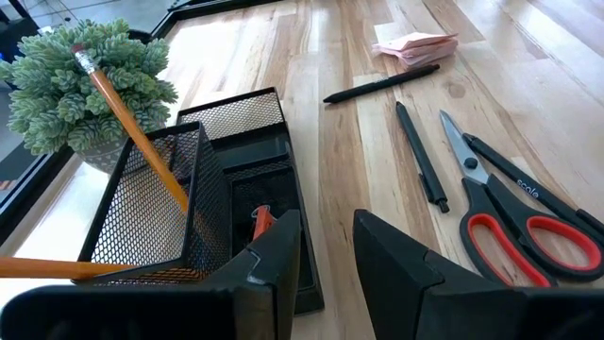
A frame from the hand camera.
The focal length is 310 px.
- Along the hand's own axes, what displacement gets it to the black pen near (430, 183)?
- Right 9.3 centimetres, down 3.8 centimetres, forward 13.4 centimetres.
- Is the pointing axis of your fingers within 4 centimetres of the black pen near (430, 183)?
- No.
